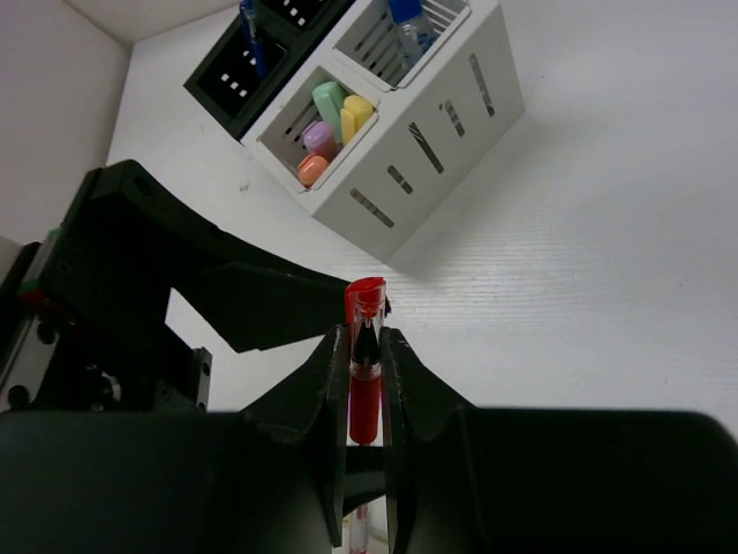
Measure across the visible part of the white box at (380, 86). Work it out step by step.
Real size ≈ 16.1 cm
Edges: (327, 37), (471, 169)
Apparent size = √((471 − 327)² + (169 − 37)²) = 195 px
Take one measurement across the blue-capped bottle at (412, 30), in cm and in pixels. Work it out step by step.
Real size ≈ 2.7 cm
Edges: (396, 36), (430, 24)
Apparent size = √((430 − 396)² + (36 − 24)²) = 36 px
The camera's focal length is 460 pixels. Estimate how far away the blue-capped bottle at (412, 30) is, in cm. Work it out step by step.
Depth = focal length × real size ÷ apparent size = 460 × 2.7 ÷ 36 = 34.5 cm
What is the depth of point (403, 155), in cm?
33.5
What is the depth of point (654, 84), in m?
0.36
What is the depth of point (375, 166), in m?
0.32
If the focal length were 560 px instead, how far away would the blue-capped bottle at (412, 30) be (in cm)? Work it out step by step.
Depth = focal length × real size ÷ apparent size = 560 × 2.7 ÷ 36 = 42.0 cm
